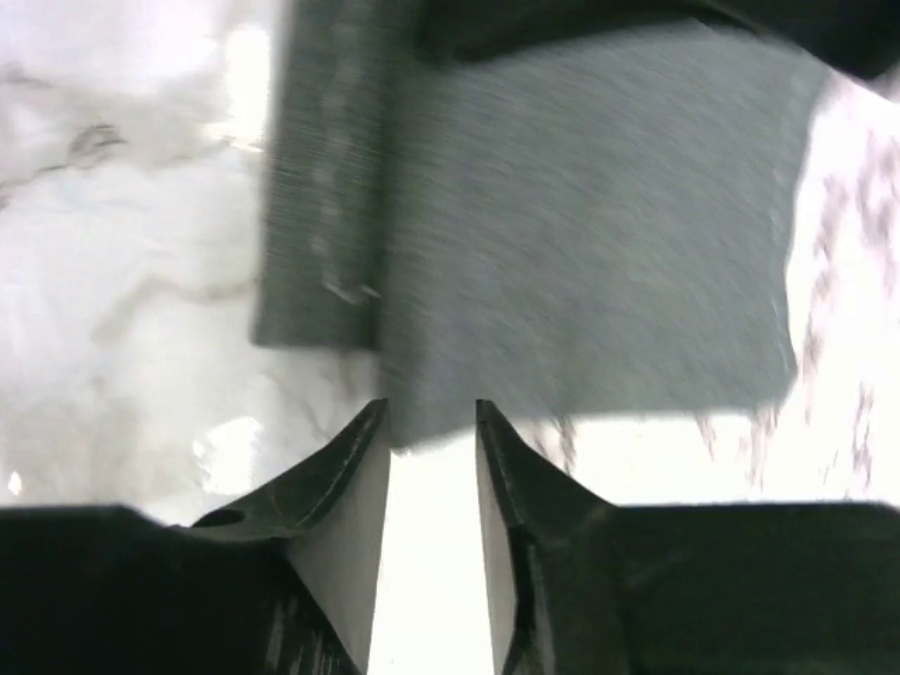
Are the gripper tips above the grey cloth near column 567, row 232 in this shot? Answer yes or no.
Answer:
No.
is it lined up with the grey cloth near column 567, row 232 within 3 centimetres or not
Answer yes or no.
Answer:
No.
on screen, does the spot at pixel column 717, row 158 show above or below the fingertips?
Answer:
Above.
